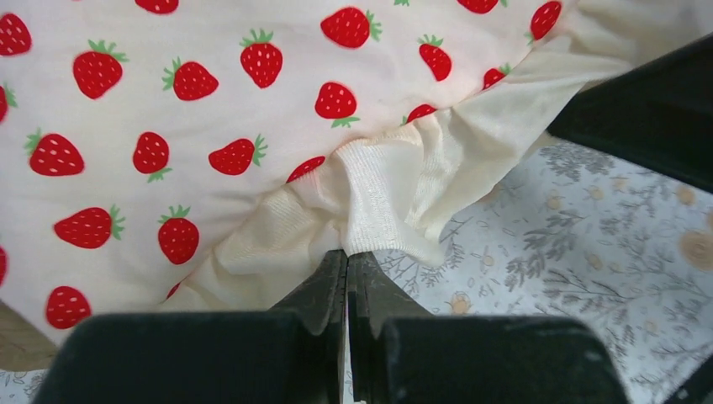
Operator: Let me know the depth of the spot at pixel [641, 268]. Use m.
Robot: 0.326 metres
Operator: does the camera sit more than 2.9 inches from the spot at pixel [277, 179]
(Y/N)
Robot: Y
